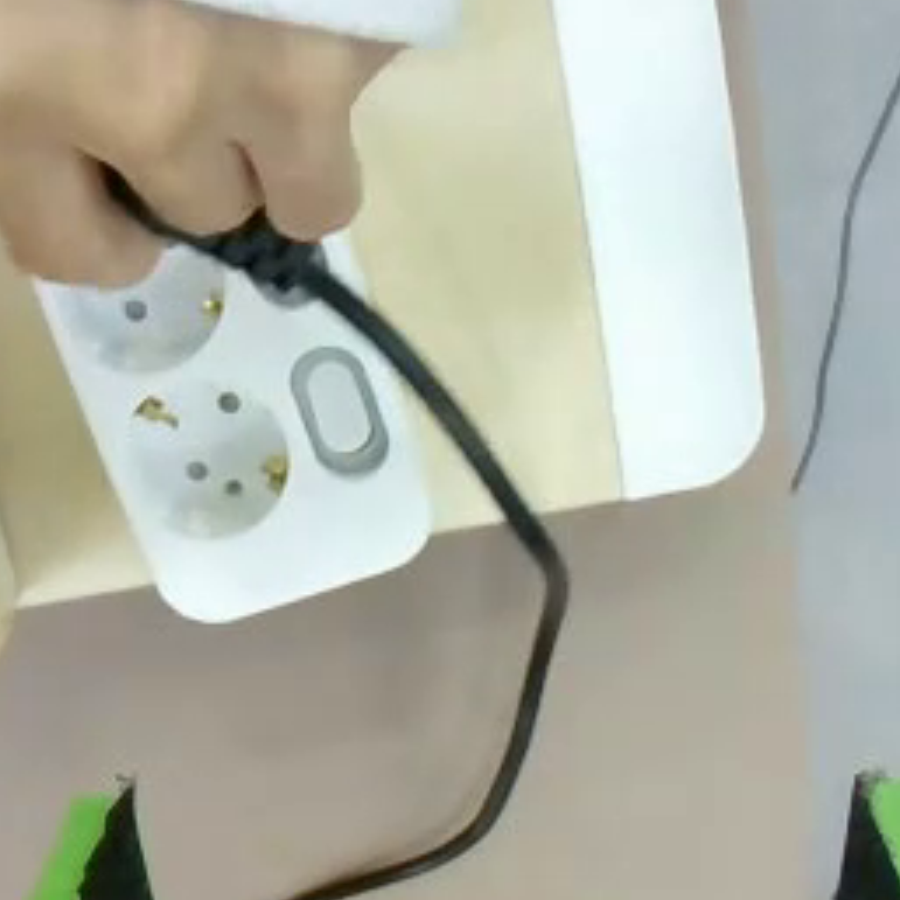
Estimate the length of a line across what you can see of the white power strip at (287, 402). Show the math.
Real size ~ 6.9 cm
Opposite edges: (106, 463), (388, 369)
Size in the image = sqrt((388 - 106)**2 + (463 - 369)**2) = 297 px
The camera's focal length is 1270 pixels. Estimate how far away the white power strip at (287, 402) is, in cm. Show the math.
Depth = focal length * real size / size in the image = 1270 * 6.9 / 297 = 29.5 cm
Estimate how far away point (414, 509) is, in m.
0.293
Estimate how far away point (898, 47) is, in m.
1.238
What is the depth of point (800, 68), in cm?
124.3
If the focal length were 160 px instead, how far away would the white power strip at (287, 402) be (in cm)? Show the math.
Depth = focal length * real size / size in the image = 160 * 6.9 / 297 = 3.7 cm
